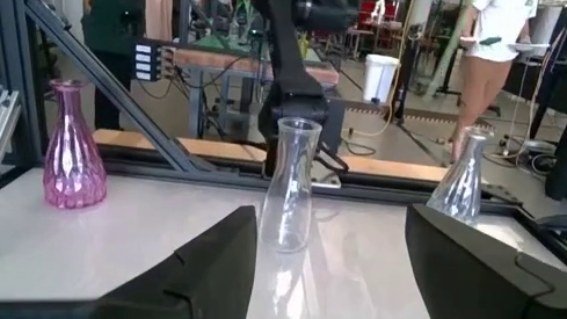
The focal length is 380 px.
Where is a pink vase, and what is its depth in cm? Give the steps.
Pixel: (74, 178)
Opposite edges: (74, 81), (74, 208)
Apparent size = 208 - 81 = 127 px
Real size: about 14.8 cm
Distance from the camera = focal length * real size / apparent size = 380 * 14.8 / 127 = 44.3 cm
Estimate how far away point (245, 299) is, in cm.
9.6
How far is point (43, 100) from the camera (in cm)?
50.5
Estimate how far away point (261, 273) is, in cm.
38.8
